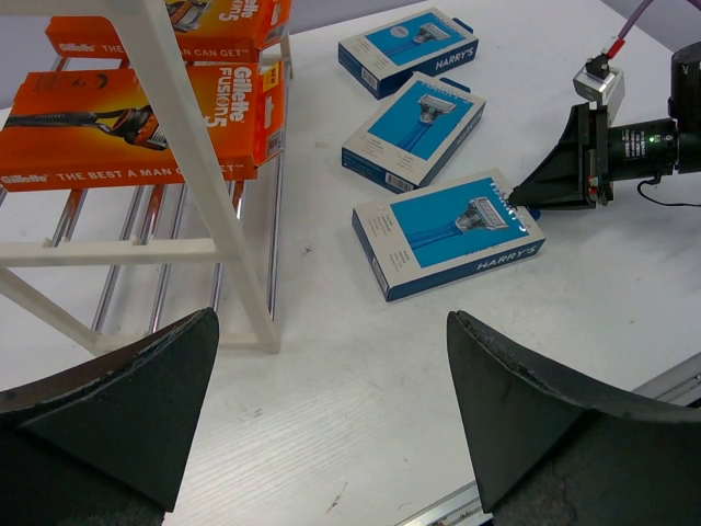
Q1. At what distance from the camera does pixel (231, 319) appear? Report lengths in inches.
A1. approx. 18 in

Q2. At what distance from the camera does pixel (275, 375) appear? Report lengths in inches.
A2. approx. 17 in

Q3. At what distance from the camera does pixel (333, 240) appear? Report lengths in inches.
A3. approx. 20 in

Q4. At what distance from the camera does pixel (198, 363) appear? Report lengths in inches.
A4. approx. 5 in

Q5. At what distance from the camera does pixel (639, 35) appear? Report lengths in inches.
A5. approx. 29 in

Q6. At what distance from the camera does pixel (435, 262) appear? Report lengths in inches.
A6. approx. 18 in

